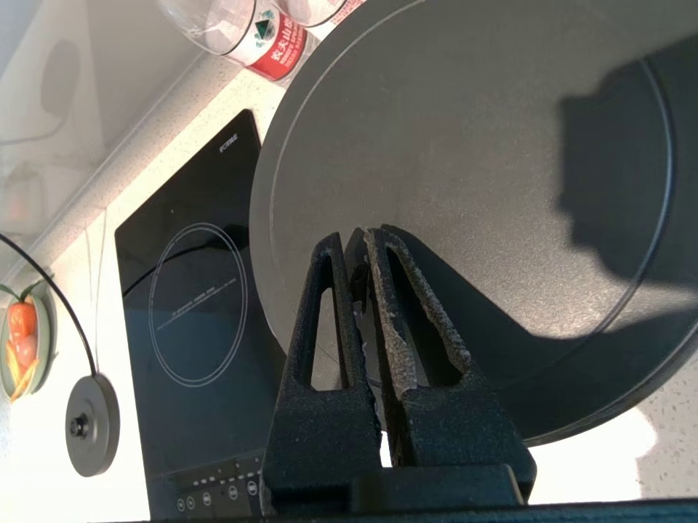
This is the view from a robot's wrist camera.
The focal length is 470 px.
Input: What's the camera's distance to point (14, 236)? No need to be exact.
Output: 72 centimeters
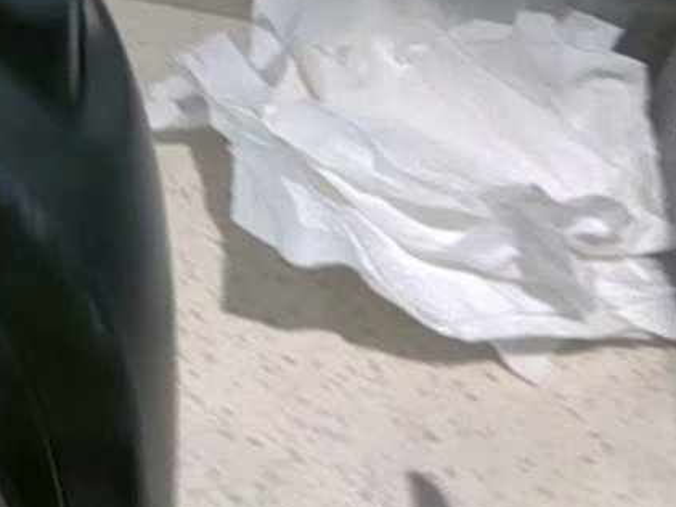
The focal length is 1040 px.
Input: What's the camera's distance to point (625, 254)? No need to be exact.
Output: 35 centimeters
